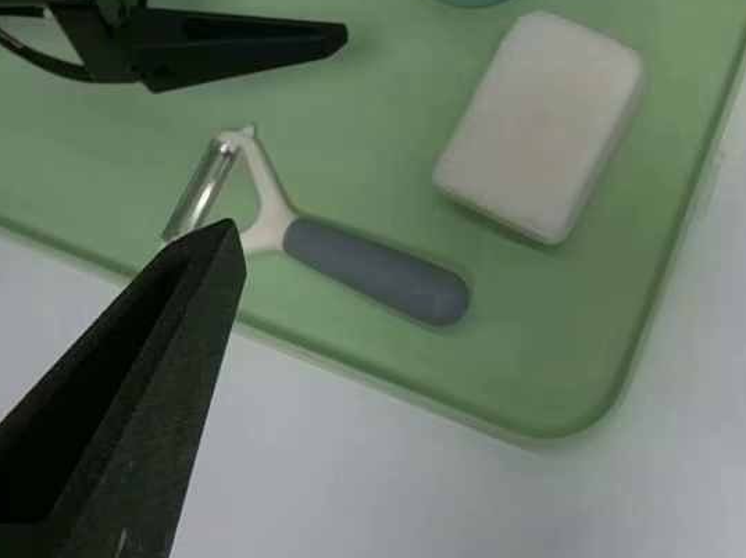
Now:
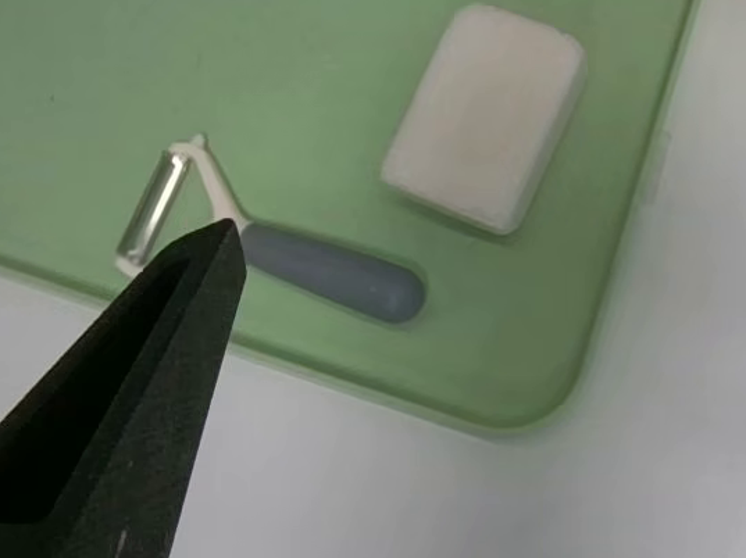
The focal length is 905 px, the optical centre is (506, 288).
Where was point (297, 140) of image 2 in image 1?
[349, 137]
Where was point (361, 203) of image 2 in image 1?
[412, 203]
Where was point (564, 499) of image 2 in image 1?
[599, 512]
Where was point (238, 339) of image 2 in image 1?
[281, 334]
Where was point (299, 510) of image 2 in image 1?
[331, 507]
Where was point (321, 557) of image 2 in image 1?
[351, 555]
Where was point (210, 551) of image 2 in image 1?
[240, 543]
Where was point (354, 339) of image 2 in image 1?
[396, 339]
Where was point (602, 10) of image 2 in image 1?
[662, 24]
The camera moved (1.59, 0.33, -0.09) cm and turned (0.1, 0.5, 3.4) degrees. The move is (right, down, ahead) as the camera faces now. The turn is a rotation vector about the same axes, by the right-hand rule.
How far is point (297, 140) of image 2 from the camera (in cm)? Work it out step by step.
In image 1: (349, 137)
Lens distortion: small
With the camera's turn undone = (349, 137) rotated by (-0.1, -0.5, -3.4) degrees = (332, 148)
Shift in x = 332 − 297 = 35 px
Pixels from centre = 332 − 506 = -174 px
Depth = (focal length × move right − pixels from centre × move ahead) / shift = (905 × 1.59 − (-174) × (-0.09)) / 35 = (1438.95 − 15.66) / 35 = 1423.29 / 35 = 40.7 cm
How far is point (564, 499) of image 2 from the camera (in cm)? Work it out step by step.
In image 1: (599, 512)
Lens distortion: small
With the camera's turn undone = (599, 512) rotated by (-0.1, -0.5, -3.4) degrees = (604, 508)
Shift in x = 604 − 564 = 40 px
Pixels from centre = 604 − 506 = 98 px
Depth = (focal length × move right − pixels from centre × move ahead) / shift = (905 × 1.59 − 98 × (-0.09)) / 40 = (1438.95 − (-8.82)) / 40 = 1447.77 / 40 = 36.2 cm
